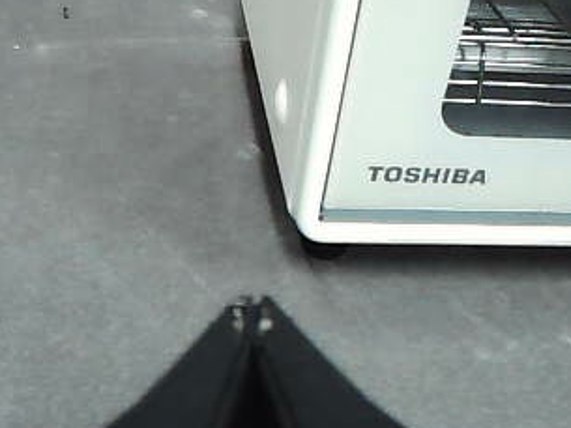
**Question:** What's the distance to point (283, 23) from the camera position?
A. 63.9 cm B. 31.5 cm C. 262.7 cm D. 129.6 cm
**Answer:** B

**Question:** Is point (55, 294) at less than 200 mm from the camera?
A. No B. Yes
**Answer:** A

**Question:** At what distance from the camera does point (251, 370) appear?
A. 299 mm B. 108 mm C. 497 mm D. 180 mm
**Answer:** B

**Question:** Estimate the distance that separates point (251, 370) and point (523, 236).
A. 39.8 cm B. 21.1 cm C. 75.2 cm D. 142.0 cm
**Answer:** B

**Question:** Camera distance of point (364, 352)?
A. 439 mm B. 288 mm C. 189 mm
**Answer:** B

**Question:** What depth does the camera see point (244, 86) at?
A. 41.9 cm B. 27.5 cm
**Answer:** A

